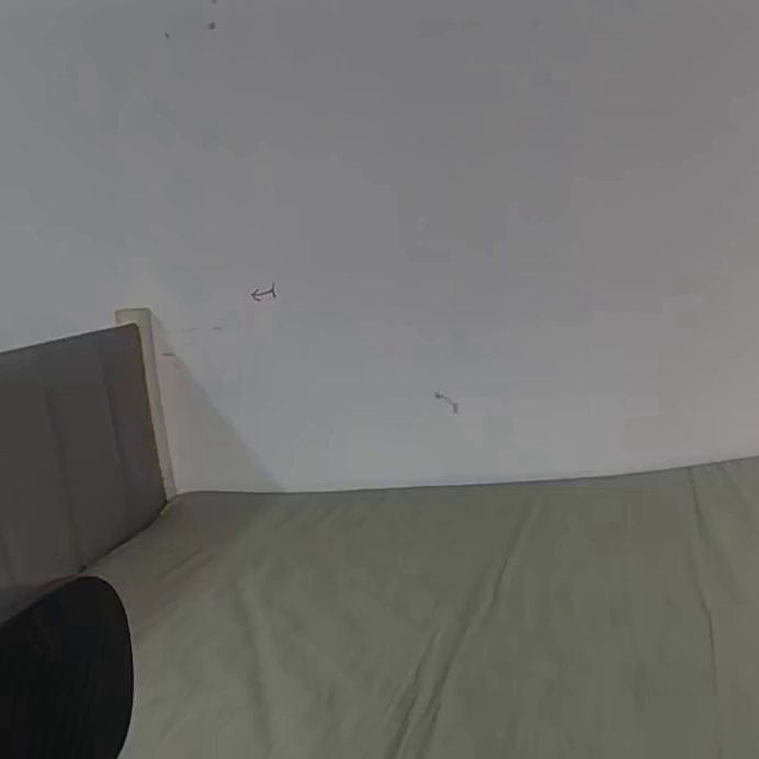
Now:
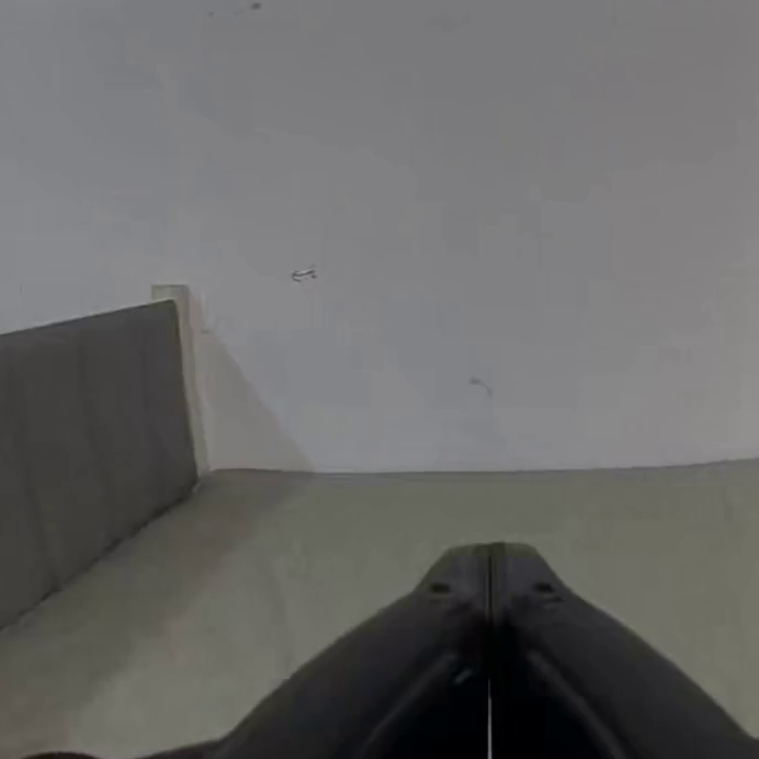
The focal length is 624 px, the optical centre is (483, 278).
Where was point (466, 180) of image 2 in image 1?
[423, 193]
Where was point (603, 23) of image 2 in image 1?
[556, 31]
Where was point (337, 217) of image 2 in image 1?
[296, 235]
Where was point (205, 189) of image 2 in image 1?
[165, 211]
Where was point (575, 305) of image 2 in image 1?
[537, 314]
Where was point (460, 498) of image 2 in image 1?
[428, 513]
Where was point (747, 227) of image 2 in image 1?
[708, 229]
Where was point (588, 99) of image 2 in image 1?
[543, 107]
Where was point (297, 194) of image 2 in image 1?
[256, 213]
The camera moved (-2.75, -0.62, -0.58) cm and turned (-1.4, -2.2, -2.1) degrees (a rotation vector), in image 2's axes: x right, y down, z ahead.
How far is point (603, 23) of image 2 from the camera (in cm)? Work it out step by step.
In image 1: (556, 31)
Lens distortion: too large to triangulate
Depth by eye ≈ 107.3 cm
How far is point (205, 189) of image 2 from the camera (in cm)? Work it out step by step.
In image 1: (165, 211)
Lens distortion: too large to triangulate
Depth by eye ≈ 115.6 cm
